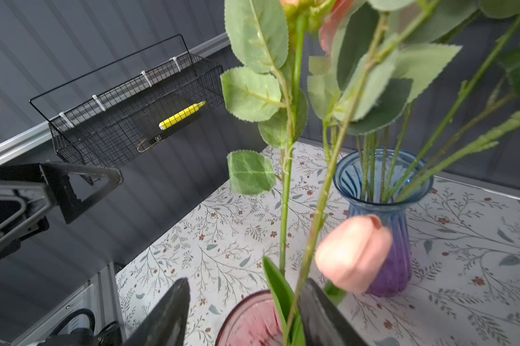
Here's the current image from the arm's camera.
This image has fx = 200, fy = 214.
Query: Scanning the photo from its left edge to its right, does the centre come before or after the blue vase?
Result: before
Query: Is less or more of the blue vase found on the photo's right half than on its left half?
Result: more
